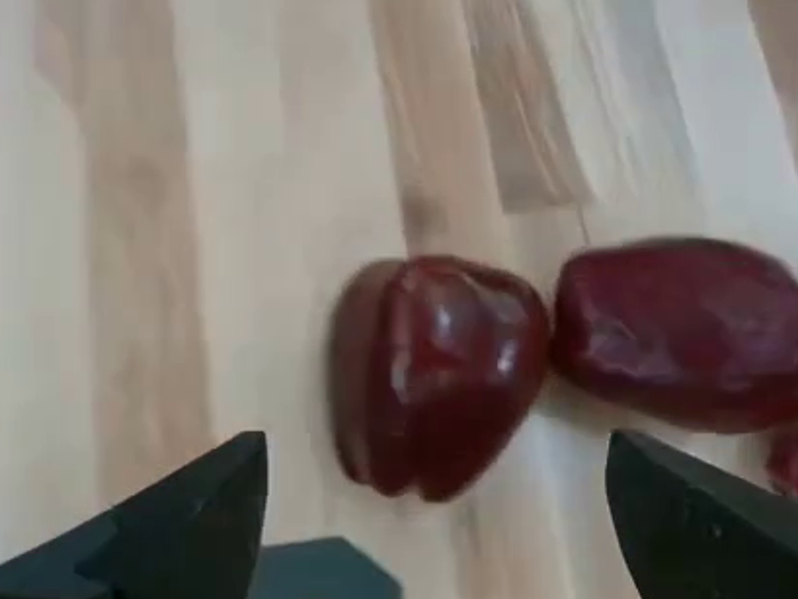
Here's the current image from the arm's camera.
Prompt: Which side of the fingers is the dark red apple located at x=439, y=334 on, and how far over? Reply in plain English.
Response: From here, 0.9 centimetres right.

Prompt: Moving forward 20 centimetres along where it's aimed, does the hand stay short of the dark red apple located at x=439, y=334? Answer yes or no.
Response: no

